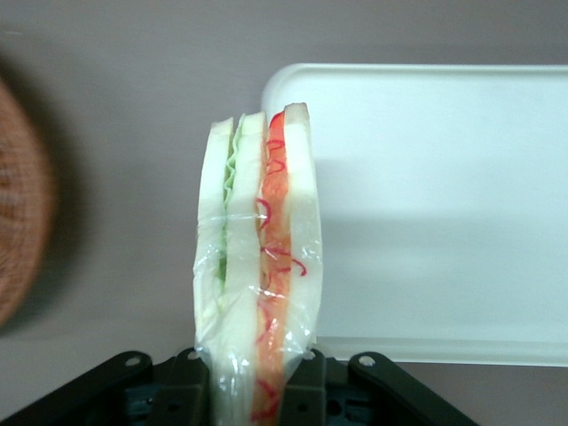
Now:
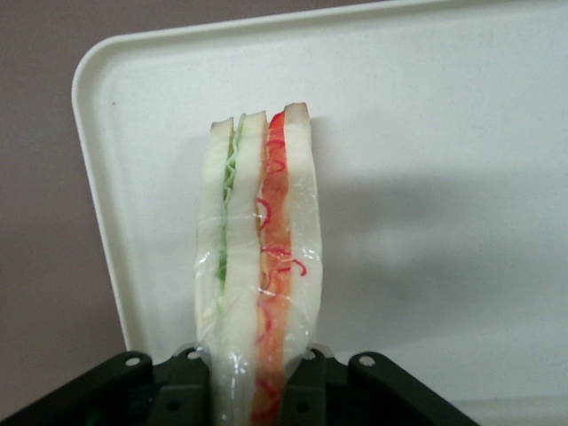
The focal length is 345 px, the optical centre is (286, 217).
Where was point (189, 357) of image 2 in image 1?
on the gripper
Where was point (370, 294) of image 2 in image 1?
[442, 256]
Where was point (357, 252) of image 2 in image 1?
[438, 226]
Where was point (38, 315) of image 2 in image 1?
hidden
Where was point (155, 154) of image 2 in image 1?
[313, 142]
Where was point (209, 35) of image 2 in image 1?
[365, 70]
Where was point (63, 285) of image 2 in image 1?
hidden
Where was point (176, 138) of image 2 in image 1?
[329, 133]
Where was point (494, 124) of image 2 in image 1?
[540, 151]
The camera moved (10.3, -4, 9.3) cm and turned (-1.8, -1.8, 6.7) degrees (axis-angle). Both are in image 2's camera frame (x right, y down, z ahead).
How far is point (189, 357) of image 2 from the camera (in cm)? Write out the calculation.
In image 1: it moves with the camera, so can't triangulate
Depth ≈ 11.7 cm
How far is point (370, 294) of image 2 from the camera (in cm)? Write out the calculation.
In image 1: (442, 256)
Lens distortion: small
Corrected for the turn = (442, 256) rotated by (1.8, 1.8, -6.7) degrees = (458, 226)
Shift in x = 458 - 370 = 88 px
Pixels from centre = 458 - 286 = 172 px
Depth = (focal length * move right - pixels from centre * move ahead) / shift = (345 * 10.3 - 172 * 9.3) / 88 = (3553.5 - 1599.6) / 88 = 1953.9 / 88 = 22.2 cm
